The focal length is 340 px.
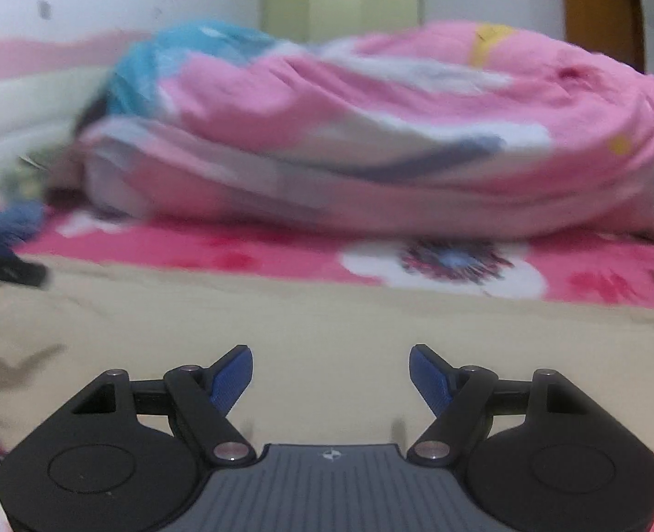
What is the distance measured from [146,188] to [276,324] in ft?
1.259

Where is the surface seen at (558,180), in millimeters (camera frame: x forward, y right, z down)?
(381, 316, -117)

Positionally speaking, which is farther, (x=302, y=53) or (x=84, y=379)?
(x=302, y=53)

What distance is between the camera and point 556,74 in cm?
41.3

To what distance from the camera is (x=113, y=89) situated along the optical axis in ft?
1.817

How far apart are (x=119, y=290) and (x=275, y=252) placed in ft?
0.648

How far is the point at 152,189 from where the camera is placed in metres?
0.500

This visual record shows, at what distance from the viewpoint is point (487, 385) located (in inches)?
3.25

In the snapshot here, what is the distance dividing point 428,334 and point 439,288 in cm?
10.0

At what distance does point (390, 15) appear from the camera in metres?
1.749

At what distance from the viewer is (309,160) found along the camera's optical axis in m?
0.395

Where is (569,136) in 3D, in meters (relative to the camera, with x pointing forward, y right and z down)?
(0.347, 0.319, -0.172)

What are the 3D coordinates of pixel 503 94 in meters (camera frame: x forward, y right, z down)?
(0.410, 0.256, -0.251)

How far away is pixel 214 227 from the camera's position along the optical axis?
0.512 metres

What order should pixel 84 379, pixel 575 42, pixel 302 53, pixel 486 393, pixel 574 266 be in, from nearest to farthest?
pixel 486 393, pixel 84 379, pixel 574 266, pixel 302 53, pixel 575 42

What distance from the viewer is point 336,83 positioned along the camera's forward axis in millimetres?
435

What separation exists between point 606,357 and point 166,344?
1.232ft

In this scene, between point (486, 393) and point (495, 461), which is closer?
point (495, 461)

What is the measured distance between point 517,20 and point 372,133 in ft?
7.950

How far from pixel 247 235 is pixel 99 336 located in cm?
26.3

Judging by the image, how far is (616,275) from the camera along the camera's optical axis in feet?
1.173

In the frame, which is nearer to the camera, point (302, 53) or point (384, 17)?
point (302, 53)

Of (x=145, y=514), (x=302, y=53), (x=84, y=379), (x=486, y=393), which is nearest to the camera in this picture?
(x=145, y=514)
